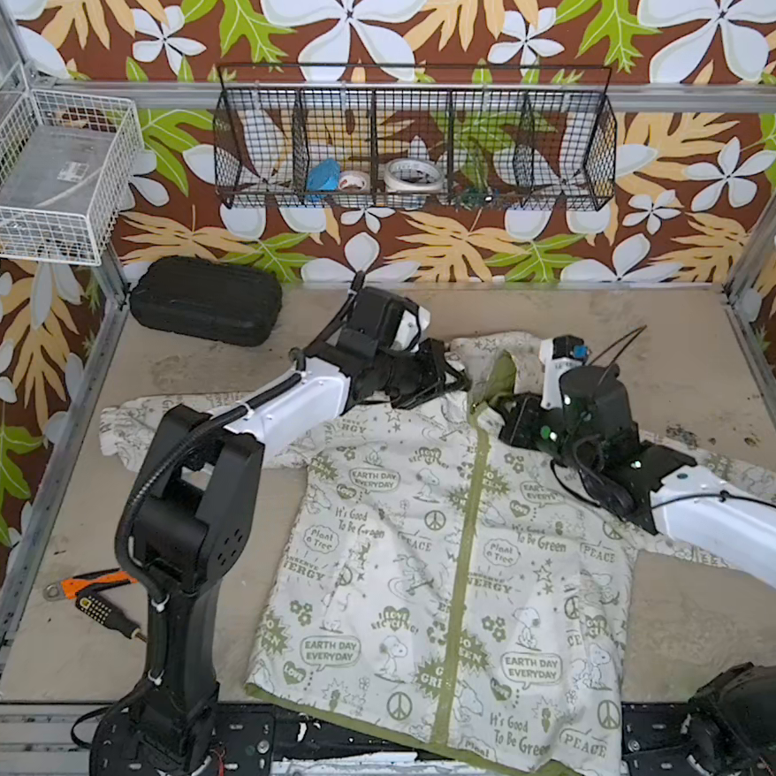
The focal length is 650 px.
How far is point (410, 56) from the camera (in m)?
0.92
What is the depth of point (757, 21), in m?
0.89
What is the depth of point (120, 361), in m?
1.13
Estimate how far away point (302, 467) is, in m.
0.97
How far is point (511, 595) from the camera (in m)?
0.86
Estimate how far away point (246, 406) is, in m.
0.57
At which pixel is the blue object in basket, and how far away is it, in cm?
(323, 176), 94.6 cm
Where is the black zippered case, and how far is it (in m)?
(235, 305), 1.135 m
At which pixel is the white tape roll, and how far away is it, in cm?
(400, 174), 100.1 cm
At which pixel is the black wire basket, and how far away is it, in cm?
(544, 137), 99.4 cm
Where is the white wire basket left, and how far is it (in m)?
(49, 174), 0.880 m
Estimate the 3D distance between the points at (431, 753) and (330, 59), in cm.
90.9
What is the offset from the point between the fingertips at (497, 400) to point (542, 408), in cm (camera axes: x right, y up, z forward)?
3.9, -0.2, -9.5
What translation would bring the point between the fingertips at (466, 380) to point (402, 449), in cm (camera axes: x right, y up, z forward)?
-9.0, -10.9, 6.7
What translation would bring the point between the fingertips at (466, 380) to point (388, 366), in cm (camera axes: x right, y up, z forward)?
-11.1, 2.3, -11.5
